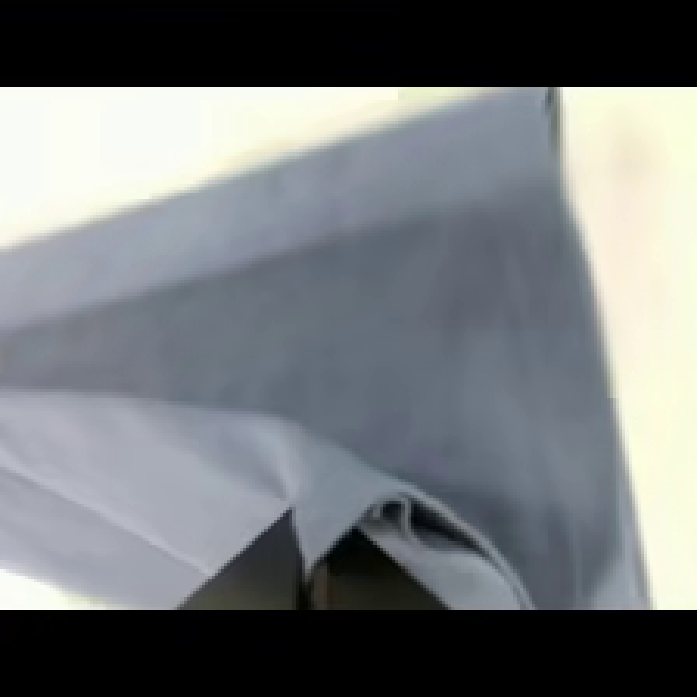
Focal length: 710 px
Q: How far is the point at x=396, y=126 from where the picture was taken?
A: 205mm
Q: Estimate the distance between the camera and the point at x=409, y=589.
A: 133mm
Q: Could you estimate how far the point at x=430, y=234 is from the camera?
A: 209mm
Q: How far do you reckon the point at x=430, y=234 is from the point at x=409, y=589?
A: 113mm
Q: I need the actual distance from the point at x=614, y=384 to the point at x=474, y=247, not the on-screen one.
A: 53mm
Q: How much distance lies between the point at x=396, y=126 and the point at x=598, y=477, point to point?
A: 115mm
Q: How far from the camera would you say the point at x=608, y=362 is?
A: 190mm
